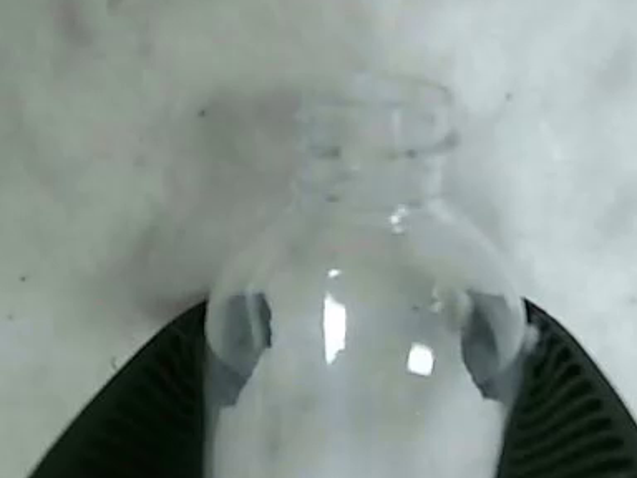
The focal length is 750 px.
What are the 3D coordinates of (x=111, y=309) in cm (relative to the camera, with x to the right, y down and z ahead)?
(-3.7, 1.3, 14.0)

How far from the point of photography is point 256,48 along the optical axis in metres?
0.13

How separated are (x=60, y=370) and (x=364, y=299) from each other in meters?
0.06

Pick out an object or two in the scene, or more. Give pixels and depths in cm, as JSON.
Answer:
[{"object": "uncapped bottle", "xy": [372, 211], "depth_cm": 13.7}]

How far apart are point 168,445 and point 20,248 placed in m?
0.05

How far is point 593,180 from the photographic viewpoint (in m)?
0.13

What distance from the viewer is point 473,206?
136 millimetres

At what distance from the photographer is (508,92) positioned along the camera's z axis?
12.9 cm

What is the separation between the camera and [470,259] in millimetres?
138

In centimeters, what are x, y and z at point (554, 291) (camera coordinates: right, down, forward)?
(4.5, 1.0, 13.9)

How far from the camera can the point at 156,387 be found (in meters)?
0.12

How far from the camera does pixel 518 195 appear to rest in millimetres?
134

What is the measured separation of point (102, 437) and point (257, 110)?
5.8cm

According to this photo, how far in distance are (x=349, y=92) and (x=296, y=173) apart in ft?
0.06

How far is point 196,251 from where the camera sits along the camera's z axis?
5.40 inches
